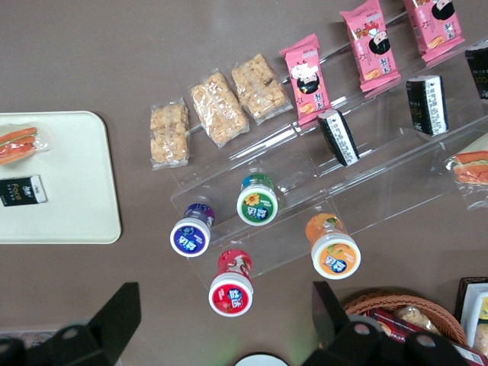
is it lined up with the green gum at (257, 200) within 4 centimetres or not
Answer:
yes
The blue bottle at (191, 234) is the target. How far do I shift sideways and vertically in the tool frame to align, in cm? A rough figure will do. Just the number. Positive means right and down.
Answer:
[-7, 5]
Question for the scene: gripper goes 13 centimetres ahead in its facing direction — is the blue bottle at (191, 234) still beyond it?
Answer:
yes
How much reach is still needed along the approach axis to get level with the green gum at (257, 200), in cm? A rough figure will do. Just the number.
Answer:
24
